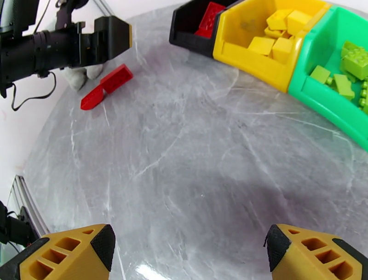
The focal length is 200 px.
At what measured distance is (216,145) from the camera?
8.71 inches

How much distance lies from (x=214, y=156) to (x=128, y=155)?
12.5 centimetres

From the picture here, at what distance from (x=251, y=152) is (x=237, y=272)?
126 mm

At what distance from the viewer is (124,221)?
21.8 centimetres

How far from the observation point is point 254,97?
9.16 inches

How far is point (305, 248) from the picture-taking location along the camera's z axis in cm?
6.1

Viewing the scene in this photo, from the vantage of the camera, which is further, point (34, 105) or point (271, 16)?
point (34, 105)

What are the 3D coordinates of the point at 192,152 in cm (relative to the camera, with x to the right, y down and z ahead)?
(0.4, 1.4, 22.9)

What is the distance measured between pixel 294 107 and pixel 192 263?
208mm

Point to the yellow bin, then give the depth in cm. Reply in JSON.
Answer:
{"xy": [257, 59], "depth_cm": 20.3}

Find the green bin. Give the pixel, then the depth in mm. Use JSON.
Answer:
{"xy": [322, 99], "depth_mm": 153}

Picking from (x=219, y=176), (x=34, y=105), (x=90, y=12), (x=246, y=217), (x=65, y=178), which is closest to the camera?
(x=246, y=217)

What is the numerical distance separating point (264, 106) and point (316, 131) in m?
0.072

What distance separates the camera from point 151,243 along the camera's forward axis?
0.193 meters

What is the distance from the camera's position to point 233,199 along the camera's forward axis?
0.606 ft

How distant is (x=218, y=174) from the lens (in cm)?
20.4

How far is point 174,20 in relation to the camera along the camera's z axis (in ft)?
0.973

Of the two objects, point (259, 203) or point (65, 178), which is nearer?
point (259, 203)

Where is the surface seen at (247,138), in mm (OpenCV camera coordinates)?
(66, -3, 210)
